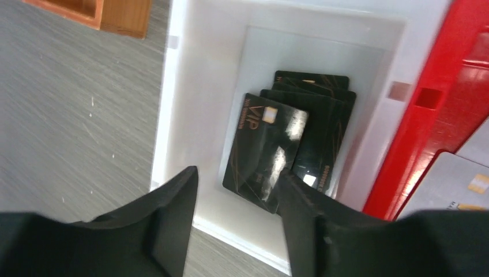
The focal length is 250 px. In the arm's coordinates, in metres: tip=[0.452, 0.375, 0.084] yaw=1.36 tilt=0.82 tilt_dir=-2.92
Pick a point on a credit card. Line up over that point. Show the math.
Credit card: at (272, 121)
Spot straight below the gripper: (265, 155)
Offset right in the image ~ 0.007 m
Offset up in the image ~ 0.027 m
Image right, in the arm's axes = (cos(yaw), sin(yaw)) = (cos(1.36), sin(1.36)) = (0.209, 0.978)
Image up, in the arm's axes = (-sin(yaw), cos(yaw)) = (-0.978, 0.209)
Move = offset right * image right + offset up * image up = 0.007 * (0.209, 0.978) + 0.027 * (-0.978, 0.209) = (-0.025, 0.012) m
Goal = tip + move = (0.452, 0.375) + (-0.025, 0.012) = (0.427, 0.387) m
Distance to move = sqrt((-0.025)**2 + 0.012**2) = 0.028 m
Lined up already (within 0.02 m)? 0.028 >= 0.02, so no
